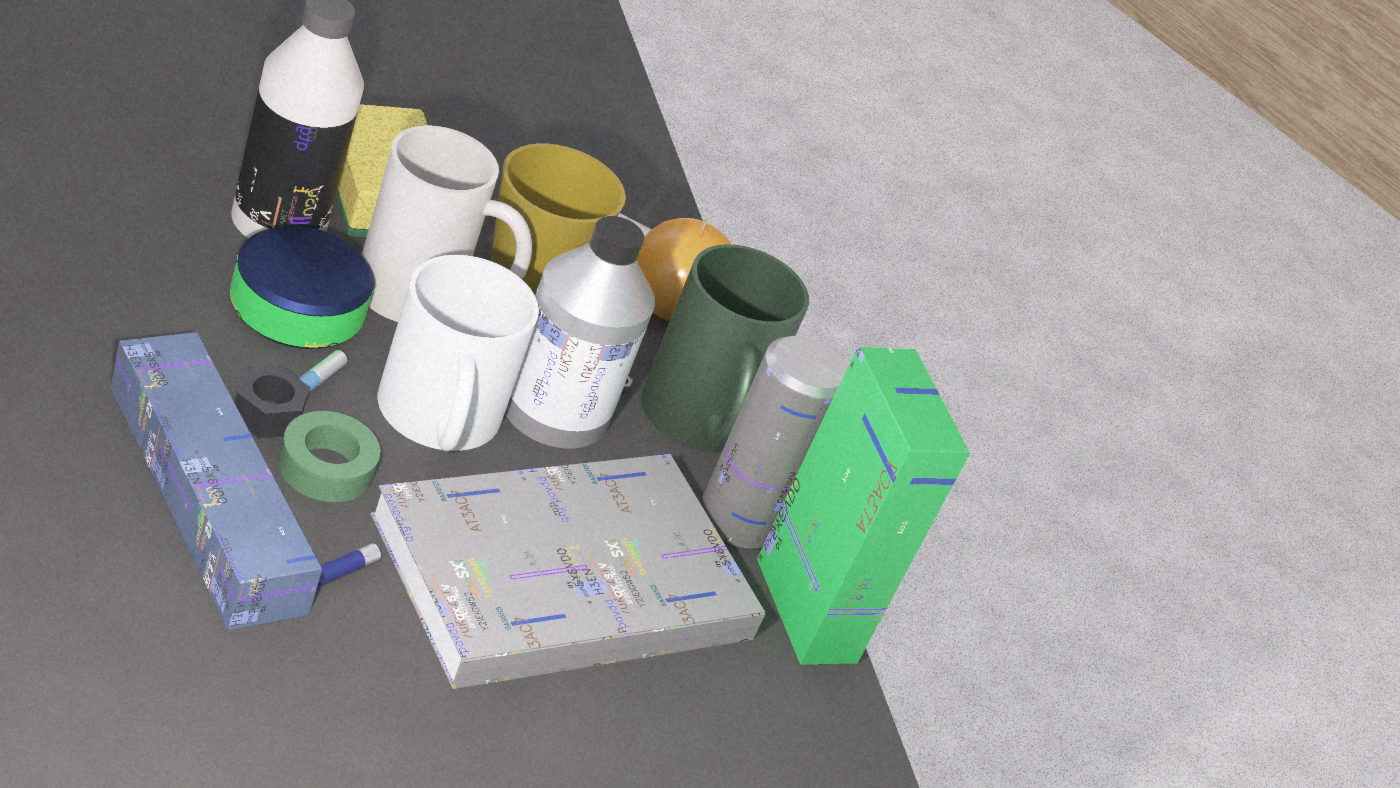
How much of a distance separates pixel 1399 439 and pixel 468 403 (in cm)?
199.4

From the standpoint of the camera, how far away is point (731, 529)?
131.0cm

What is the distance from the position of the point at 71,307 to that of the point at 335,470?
20.2 cm

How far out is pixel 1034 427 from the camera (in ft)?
8.792

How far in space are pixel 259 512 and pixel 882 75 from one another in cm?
218.2

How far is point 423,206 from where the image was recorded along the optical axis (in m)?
1.323

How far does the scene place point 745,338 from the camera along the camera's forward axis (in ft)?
4.330

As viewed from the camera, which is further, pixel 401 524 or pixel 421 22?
pixel 421 22

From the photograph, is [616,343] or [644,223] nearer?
[616,343]

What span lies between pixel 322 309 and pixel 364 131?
0.625ft

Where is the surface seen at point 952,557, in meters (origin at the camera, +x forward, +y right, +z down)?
(2.446, 0.285, 0.184)

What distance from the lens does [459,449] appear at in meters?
1.308

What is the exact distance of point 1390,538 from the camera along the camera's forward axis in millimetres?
2741

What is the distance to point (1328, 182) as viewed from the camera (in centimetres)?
341.1

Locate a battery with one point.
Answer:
(349,563)

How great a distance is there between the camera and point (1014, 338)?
2.811 meters

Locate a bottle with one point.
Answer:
(301, 125)

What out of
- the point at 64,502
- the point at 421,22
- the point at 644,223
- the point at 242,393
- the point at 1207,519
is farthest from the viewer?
the point at 1207,519

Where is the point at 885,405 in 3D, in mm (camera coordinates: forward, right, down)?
(1181, 101, 6)
